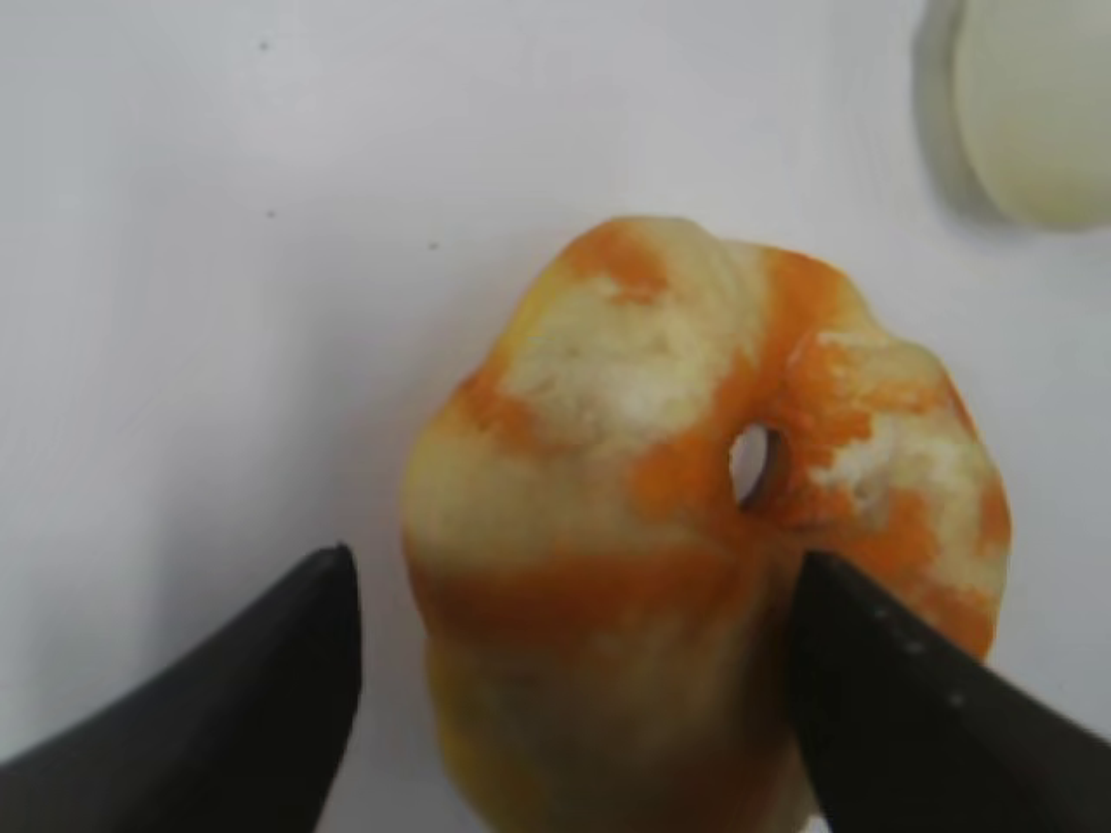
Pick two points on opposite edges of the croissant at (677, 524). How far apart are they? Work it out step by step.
True span ≈ 8.8 cm
Endpoints: (403, 524), (1011, 524)
Span in pixels = 1011 - 403 = 608 px
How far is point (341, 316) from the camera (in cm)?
12.4
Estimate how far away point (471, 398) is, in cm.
10.8
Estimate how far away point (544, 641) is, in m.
0.099
